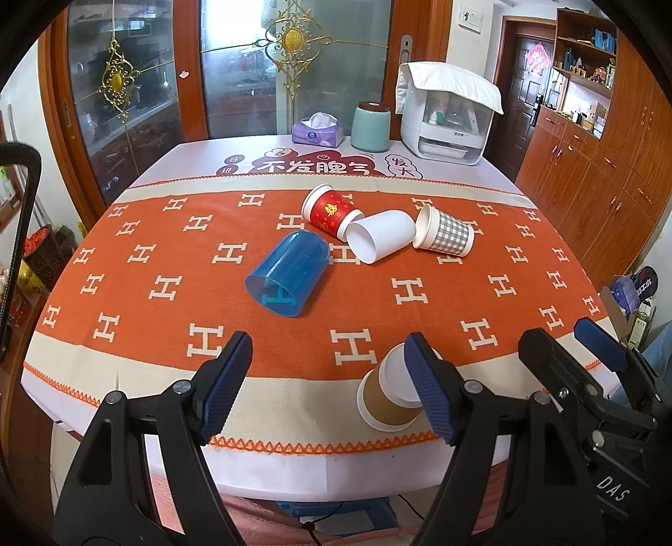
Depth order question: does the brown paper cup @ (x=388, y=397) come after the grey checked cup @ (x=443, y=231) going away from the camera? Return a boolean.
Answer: False
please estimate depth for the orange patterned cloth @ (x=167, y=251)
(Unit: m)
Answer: Depth: 0.374 m.
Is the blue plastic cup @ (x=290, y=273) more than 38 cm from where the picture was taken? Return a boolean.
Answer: False
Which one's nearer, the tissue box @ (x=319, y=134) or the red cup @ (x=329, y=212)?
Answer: Closer: the red cup
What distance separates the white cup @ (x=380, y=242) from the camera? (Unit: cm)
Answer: The camera is 34.5 cm from the white cup @ (x=380, y=242).
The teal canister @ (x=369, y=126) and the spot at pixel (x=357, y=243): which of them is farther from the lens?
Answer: The teal canister @ (x=369, y=126).
